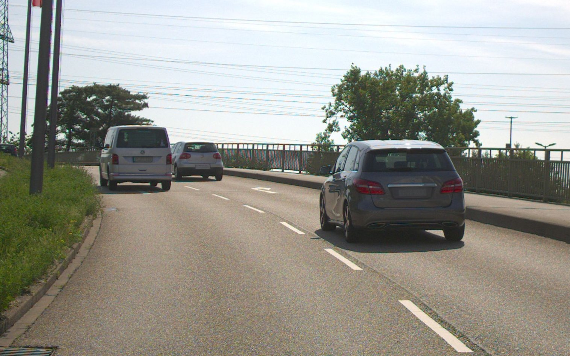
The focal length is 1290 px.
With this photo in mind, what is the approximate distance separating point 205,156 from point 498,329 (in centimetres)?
3605

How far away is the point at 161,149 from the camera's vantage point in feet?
123

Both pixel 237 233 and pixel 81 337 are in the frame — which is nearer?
pixel 81 337

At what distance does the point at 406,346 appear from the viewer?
994cm

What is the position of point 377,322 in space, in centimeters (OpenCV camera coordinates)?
(80, 124, 1116)

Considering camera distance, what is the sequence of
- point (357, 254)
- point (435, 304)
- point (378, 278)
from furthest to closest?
point (357, 254)
point (378, 278)
point (435, 304)

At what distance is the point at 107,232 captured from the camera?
21.8 m

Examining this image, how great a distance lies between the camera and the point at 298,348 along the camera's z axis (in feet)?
32.3

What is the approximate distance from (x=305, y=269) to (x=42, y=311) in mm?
4470

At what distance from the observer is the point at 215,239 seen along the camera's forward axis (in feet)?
66.9

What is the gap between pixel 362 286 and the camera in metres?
13.8

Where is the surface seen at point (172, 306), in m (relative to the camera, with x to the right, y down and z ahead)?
(-1.08, 1.22, 12.39)

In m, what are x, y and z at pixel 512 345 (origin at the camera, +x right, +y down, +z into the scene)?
(1.75, 1.28, 9.88)

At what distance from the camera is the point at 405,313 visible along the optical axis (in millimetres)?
11755

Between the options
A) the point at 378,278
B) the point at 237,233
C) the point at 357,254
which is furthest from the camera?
the point at 237,233

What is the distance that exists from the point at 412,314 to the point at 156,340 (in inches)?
99.0

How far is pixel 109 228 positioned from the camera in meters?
22.9

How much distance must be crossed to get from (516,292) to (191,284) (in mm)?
3562

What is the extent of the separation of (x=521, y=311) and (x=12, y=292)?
4.62 m

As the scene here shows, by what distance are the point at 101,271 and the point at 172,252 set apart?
8.27 ft

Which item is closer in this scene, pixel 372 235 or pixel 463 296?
pixel 463 296

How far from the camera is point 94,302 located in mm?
12800

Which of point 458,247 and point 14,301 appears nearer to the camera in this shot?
point 14,301
